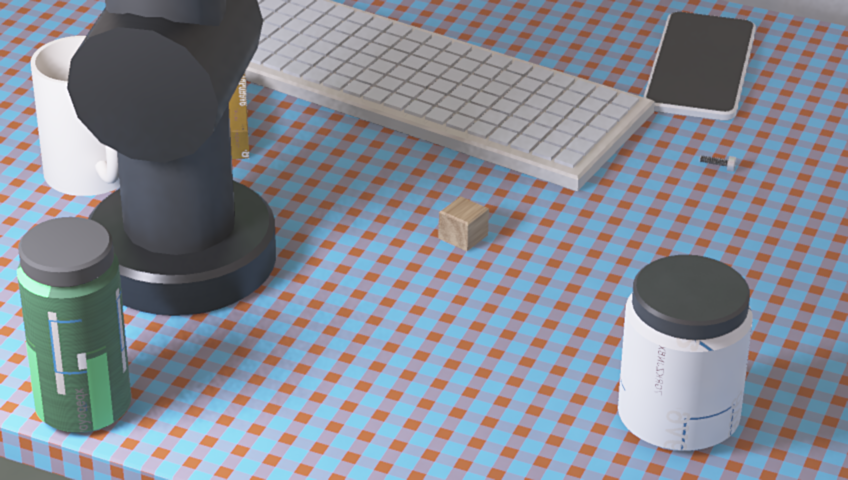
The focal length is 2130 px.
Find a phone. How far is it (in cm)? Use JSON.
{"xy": [701, 65], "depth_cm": 173.4}
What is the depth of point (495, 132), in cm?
163.4
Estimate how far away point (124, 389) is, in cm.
136.9
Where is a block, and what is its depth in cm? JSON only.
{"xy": [463, 223], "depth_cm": 152.2}
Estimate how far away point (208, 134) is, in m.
1.39
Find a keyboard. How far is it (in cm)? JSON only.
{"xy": [444, 90], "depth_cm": 168.3}
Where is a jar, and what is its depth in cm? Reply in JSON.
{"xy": [74, 324], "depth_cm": 131.3}
